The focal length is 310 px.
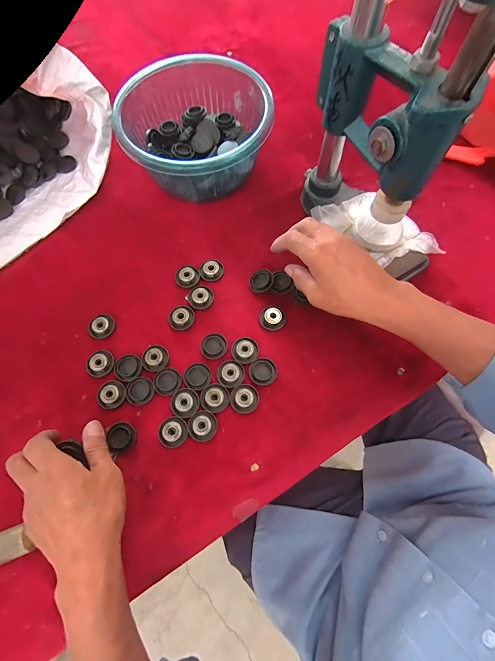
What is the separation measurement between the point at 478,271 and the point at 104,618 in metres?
0.53

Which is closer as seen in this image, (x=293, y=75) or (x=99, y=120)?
(x=99, y=120)

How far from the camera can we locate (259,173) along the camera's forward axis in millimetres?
476

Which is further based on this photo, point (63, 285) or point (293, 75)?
point (293, 75)

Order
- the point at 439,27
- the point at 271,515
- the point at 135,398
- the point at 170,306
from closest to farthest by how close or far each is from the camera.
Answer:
the point at 439,27 → the point at 135,398 → the point at 170,306 → the point at 271,515

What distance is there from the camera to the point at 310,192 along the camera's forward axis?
0.43m

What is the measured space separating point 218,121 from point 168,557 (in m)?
0.59

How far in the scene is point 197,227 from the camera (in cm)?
45.8

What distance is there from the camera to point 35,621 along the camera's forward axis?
0.30m

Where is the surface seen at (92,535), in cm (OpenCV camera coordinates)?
(-12.9, 17.1, 25.7)

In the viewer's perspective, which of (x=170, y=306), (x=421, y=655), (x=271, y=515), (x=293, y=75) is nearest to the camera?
(x=421, y=655)

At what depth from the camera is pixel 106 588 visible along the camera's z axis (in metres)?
0.24

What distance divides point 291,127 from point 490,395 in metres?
0.49

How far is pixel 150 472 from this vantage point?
13.37 inches

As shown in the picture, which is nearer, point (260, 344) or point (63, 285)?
point (260, 344)

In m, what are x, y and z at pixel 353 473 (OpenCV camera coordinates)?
(0.173, 0.234, 0.504)

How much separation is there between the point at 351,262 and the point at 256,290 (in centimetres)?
13.7

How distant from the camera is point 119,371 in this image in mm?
376

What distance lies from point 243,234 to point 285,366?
20.0 centimetres

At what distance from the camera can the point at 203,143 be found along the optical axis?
473mm

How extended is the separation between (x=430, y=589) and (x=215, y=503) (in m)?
0.22

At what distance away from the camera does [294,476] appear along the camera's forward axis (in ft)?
1.11

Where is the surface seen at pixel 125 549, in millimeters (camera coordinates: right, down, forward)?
(-126, 227, 319)
